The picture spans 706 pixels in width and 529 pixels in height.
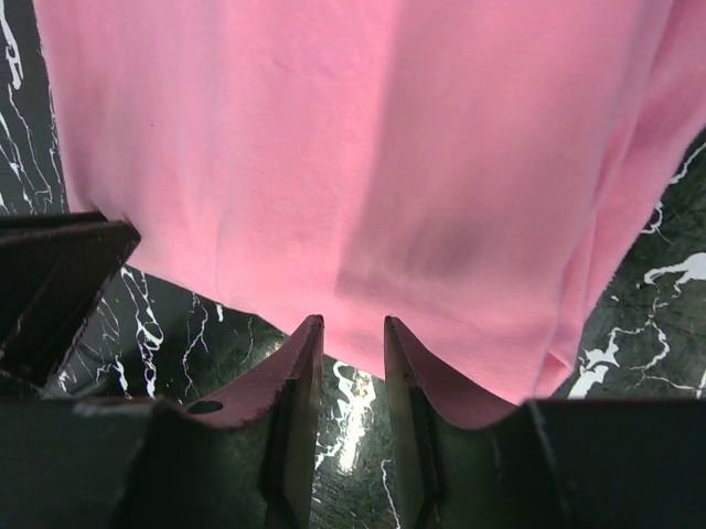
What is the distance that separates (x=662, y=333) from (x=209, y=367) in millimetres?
246

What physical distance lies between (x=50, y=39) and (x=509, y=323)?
0.224 metres

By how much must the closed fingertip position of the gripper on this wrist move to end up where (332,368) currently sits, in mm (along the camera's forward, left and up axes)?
(80, 11, -33)

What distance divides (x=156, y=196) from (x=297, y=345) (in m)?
0.126

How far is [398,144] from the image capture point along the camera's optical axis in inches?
5.73

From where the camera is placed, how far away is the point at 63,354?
0.572ft

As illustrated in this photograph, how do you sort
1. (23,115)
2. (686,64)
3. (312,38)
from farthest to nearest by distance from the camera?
(23,115) → (312,38) → (686,64)

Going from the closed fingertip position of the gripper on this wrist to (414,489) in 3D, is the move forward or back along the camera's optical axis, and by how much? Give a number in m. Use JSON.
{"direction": "back", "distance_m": 0.074}

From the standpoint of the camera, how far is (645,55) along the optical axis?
0.114m

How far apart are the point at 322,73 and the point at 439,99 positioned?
4.1 cm

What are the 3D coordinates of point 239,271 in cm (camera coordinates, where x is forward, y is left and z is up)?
(18.4, 5.0, -0.1)

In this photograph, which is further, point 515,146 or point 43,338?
point 43,338

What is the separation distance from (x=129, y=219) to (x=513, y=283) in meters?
0.174

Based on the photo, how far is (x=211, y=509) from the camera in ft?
0.152

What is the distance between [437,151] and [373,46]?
0.127 ft

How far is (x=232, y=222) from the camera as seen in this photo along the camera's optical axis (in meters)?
0.178

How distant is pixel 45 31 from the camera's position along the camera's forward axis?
0.606 feet

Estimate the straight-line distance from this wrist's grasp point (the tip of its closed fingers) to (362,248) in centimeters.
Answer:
3.1

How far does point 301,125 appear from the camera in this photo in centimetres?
15.5

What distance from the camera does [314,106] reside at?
15.1 cm

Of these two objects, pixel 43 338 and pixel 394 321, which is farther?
pixel 43 338

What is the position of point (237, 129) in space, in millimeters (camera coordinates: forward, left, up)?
(163, 45, 53)

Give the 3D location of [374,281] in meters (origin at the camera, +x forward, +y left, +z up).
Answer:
(0.166, -0.007, -0.005)

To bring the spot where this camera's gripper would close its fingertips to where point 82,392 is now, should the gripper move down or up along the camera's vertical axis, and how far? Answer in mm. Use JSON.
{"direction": "down", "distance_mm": 93}

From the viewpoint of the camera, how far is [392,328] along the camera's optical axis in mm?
129

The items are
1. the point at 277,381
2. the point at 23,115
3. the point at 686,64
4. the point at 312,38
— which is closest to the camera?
the point at 277,381

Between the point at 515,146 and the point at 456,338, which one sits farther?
the point at 456,338
